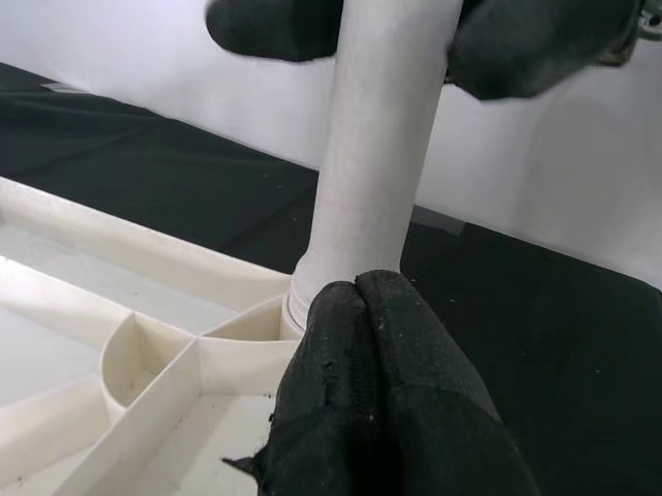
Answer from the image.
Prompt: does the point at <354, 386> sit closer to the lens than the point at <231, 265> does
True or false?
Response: True

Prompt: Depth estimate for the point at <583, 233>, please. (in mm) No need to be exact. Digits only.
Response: 373

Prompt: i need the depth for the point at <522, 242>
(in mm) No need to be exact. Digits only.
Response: 364

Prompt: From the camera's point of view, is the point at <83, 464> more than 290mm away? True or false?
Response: False

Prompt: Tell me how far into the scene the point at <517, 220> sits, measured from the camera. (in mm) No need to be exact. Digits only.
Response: 390

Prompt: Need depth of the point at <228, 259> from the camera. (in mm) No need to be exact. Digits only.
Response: 217

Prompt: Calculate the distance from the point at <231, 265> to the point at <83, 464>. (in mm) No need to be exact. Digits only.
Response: 113

